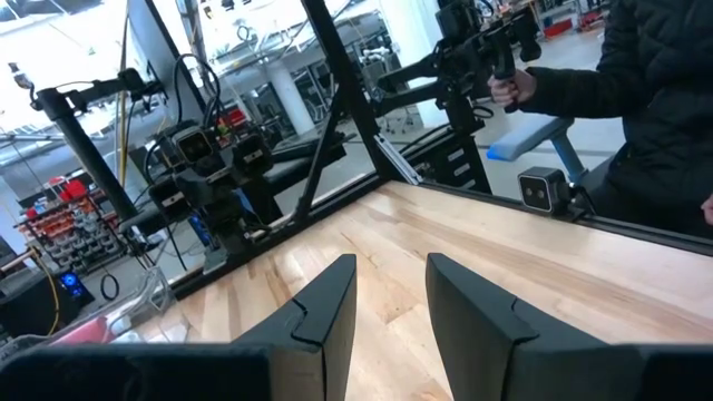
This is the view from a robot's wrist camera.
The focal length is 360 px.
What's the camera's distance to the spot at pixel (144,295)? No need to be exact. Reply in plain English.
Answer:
It's 0.55 m away.
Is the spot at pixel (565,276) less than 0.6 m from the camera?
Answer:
Yes
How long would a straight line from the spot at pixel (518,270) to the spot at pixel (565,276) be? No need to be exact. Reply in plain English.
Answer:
I'd say 0.05 m.
